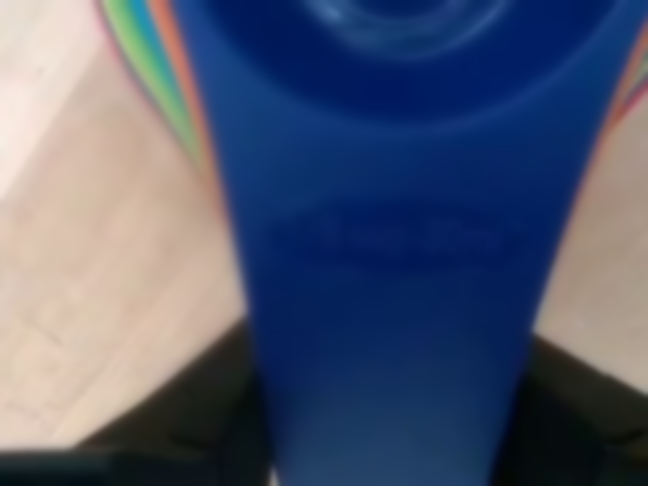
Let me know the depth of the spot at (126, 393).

approx. 0.158 m

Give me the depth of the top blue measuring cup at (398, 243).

approx. 0.062 m

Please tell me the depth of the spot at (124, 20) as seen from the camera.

approx. 0.063 m

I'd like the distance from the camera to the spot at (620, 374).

approx. 0.147 m

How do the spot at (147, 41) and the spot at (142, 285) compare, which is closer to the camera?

the spot at (147, 41)

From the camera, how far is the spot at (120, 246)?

approx. 0.146 m

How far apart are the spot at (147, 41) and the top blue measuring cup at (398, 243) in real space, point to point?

approx. 0.035 m

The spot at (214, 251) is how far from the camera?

approx. 0.145 m

